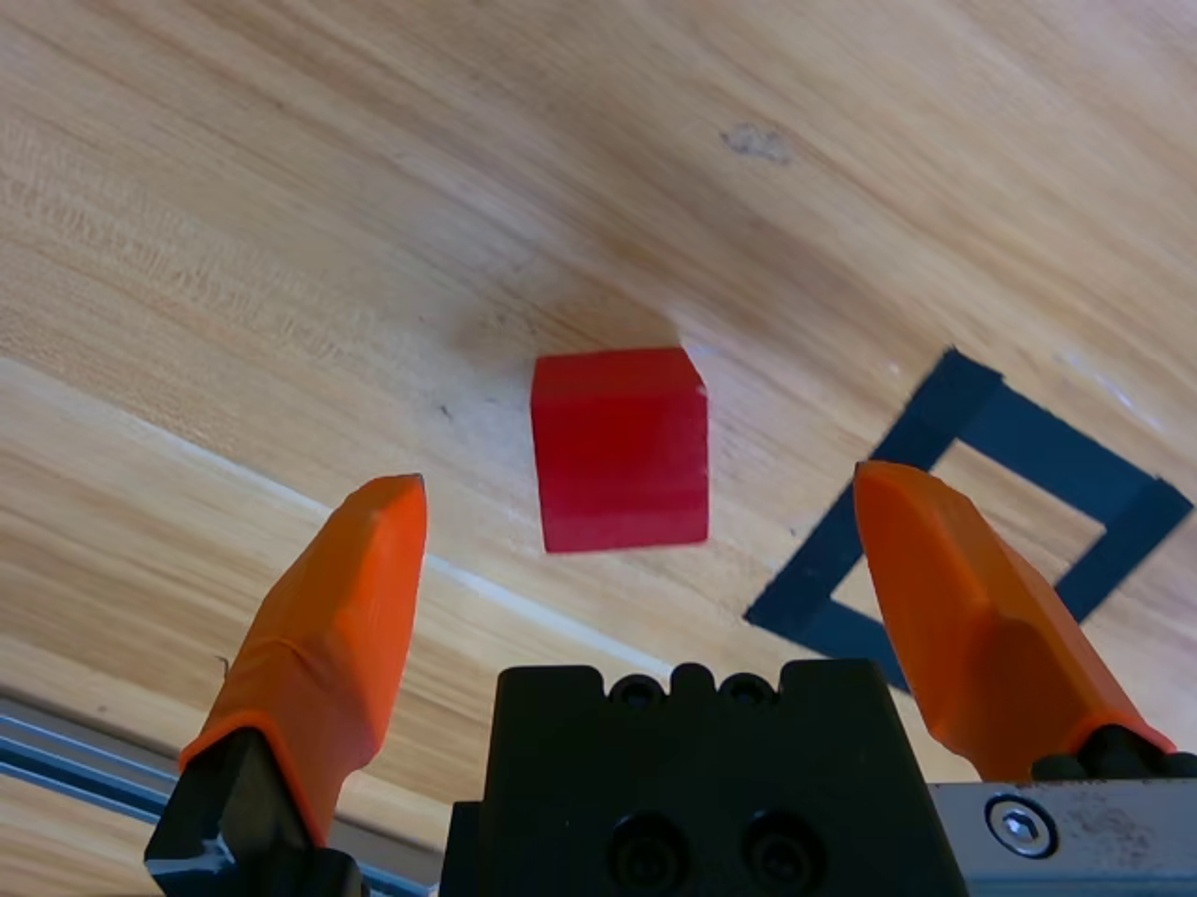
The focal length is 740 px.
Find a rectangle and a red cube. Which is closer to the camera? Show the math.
Rectangle: at (1012, 432), depth ≈ 21.5 cm
Red cube: at (620, 451), depth ≈ 16.9 cm
Compare the depths: 16.9 < 21.5
Answer: red cube
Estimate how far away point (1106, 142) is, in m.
0.185
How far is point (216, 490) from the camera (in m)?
0.214
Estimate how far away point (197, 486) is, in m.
0.213
